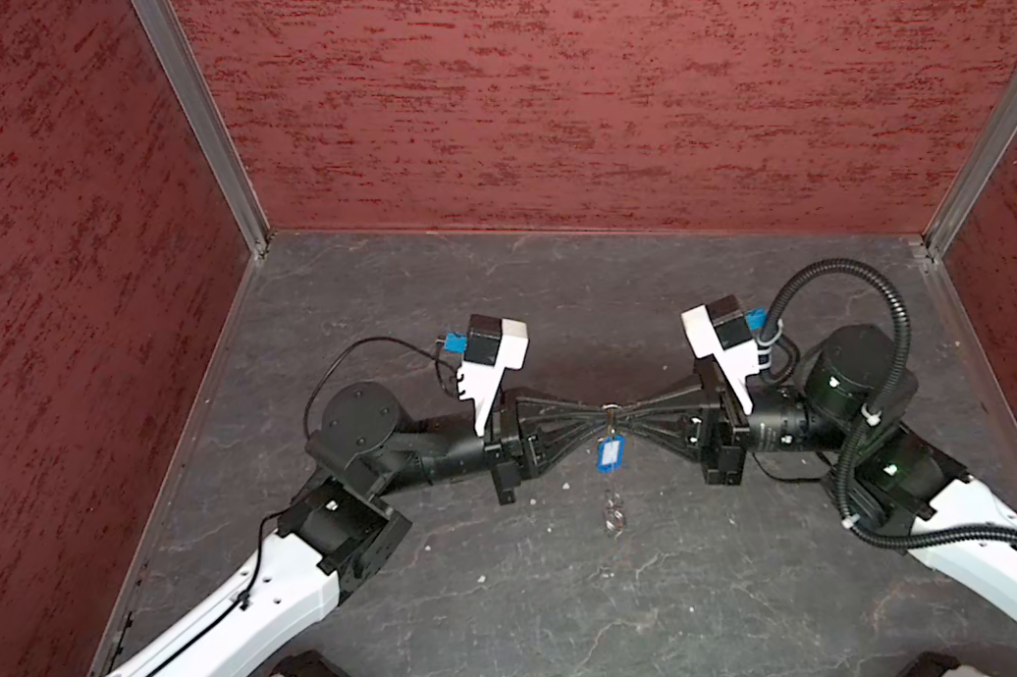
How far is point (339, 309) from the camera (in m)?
1.136
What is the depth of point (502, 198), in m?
1.215
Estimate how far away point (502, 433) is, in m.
0.557
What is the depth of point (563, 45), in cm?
98.7
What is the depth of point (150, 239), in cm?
95.6
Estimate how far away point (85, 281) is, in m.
0.828
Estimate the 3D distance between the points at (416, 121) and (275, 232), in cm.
36.2
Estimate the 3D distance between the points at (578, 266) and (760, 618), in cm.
60.3
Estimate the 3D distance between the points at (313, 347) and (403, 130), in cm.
36.3
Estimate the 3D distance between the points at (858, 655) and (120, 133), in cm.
109.3
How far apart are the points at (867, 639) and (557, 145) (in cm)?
79.4
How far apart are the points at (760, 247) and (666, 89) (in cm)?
34.7
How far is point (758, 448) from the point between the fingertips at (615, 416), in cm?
12.2
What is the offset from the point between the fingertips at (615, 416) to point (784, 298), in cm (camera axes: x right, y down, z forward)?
11.9, -10.0, -8.7
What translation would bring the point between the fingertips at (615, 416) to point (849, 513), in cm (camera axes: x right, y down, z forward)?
17.7, 6.6, -6.0
